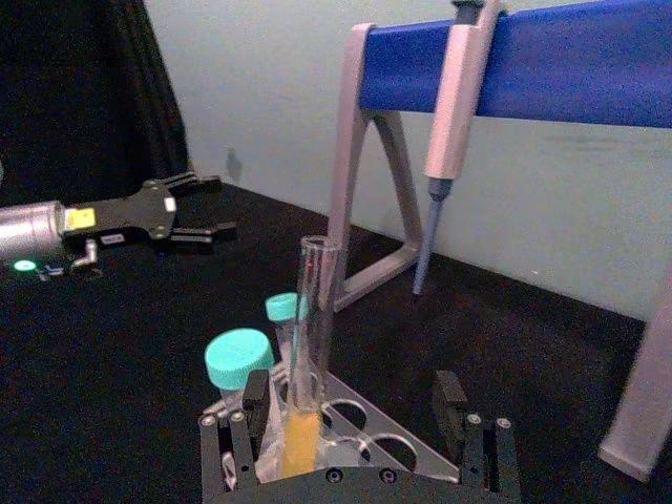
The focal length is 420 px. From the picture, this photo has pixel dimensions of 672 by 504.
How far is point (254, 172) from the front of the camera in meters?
0.822

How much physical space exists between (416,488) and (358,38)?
36.8 centimetres

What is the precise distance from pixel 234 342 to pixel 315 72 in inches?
18.94

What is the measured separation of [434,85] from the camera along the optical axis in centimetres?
32.3

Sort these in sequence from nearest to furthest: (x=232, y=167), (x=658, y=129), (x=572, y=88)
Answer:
1. (x=572, y=88)
2. (x=658, y=129)
3. (x=232, y=167)

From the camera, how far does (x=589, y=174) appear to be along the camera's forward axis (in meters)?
0.377

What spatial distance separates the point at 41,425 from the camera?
33.4 centimetres

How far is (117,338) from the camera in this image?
43.2 cm

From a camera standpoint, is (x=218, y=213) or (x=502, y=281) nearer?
(x=502, y=281)

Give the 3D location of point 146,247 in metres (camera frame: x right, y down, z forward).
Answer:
(-0.288, -0.008, 0.635)

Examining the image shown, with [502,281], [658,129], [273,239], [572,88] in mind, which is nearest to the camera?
[572,88]

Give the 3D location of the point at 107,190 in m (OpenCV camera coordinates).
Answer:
(-0.518, -0.142, 0.942)

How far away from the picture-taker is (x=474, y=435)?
0.132 m

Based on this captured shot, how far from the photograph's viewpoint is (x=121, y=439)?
1.035 ft

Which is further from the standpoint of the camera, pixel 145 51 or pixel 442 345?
pixel 145 51

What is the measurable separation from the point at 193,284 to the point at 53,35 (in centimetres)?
65.8

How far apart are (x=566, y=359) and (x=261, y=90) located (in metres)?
0.596

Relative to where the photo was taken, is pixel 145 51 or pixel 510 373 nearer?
pixel 510 373

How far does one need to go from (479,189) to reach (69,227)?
41.5cm

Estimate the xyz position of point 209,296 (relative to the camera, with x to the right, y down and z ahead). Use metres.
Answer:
(-0.148, 0.053, 0.492)

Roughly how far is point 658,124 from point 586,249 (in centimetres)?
20.6

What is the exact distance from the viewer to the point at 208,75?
79.9cm

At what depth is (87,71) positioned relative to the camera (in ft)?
2.811
